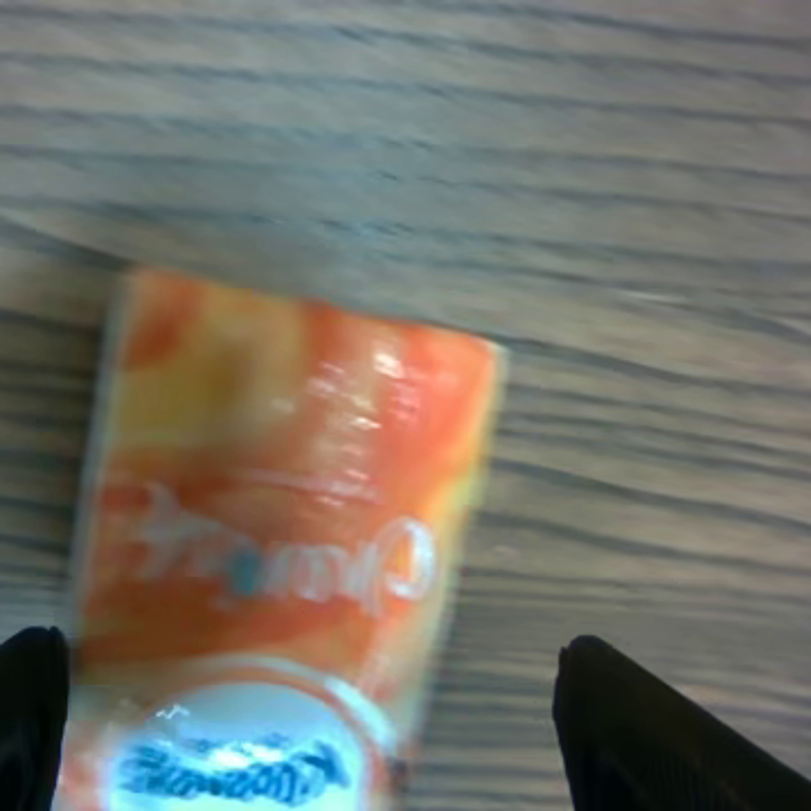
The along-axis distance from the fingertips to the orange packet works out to 10 mm.
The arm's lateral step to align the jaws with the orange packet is 4 mm to the left.
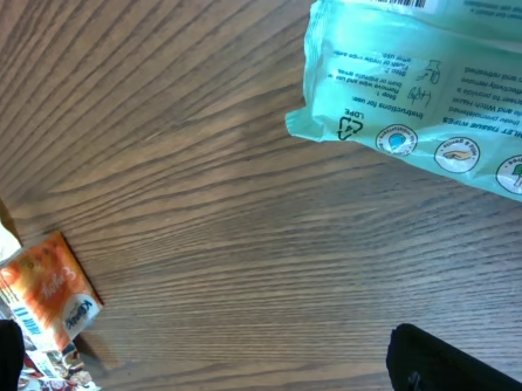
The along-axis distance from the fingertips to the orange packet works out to 146 mm.
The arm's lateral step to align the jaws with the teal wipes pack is 70 mm to the right.
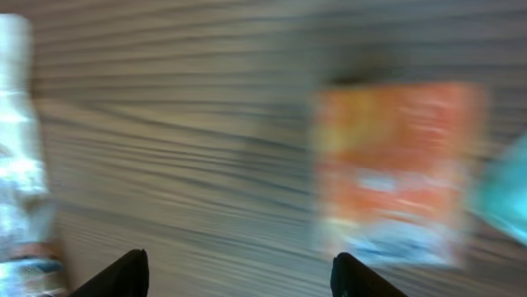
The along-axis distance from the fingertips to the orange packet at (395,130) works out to 33 mm.
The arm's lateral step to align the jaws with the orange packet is 56 mm to the right.
